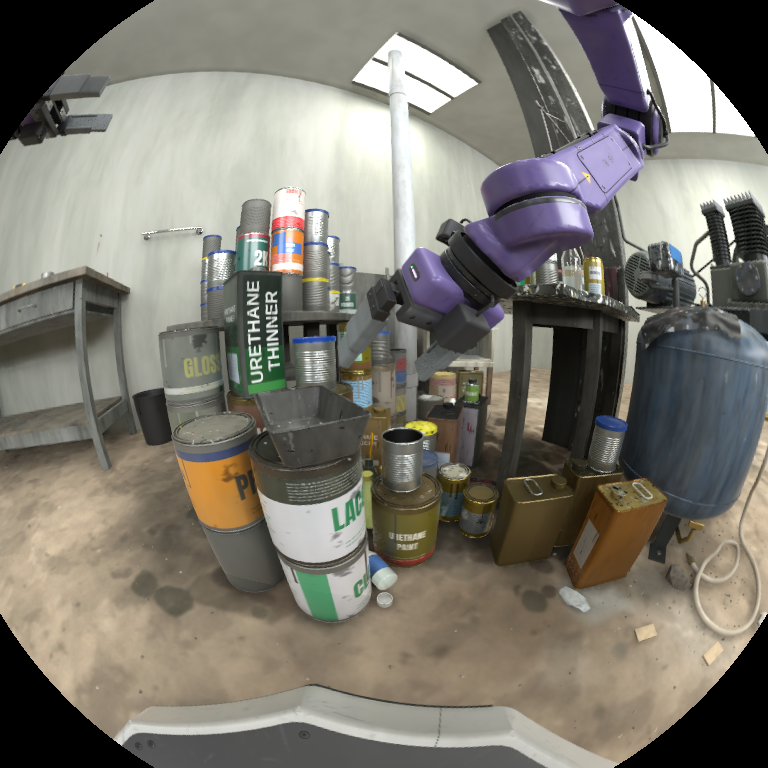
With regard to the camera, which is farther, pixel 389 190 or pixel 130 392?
pixel 389 190

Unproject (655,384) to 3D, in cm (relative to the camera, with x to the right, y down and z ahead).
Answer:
(63.6, 0.1, 40.2)

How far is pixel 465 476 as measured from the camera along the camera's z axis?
2.135 ft

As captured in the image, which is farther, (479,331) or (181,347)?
(181,347)

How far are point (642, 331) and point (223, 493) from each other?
96.8 cm

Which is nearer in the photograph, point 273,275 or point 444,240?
point 444,240

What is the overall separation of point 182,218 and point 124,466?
1478mm

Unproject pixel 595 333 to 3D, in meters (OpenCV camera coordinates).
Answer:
(0.577, -0.138, 0.568)

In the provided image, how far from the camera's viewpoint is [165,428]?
1087mm

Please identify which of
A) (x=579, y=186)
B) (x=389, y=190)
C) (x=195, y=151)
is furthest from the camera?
(x=389, y=190)

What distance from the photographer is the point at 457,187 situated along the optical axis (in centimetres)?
228.5

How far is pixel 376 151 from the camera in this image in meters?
1.740

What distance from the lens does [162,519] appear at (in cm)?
56.5

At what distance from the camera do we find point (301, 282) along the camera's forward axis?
763 millimetres

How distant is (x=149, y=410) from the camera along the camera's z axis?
100.3 centimetres

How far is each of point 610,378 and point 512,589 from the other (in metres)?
0.808

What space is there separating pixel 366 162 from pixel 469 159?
1552 mm

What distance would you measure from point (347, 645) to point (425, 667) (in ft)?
0.473

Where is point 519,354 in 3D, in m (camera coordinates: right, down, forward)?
(0.336, -0.073, 0.608)

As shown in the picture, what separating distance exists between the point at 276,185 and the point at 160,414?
163.9 cm

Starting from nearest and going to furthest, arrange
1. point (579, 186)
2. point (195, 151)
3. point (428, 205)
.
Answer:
point (579, 186)
point (195, 151)
point (428, 205)

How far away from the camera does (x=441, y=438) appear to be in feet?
2.668

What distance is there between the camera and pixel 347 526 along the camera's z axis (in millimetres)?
341
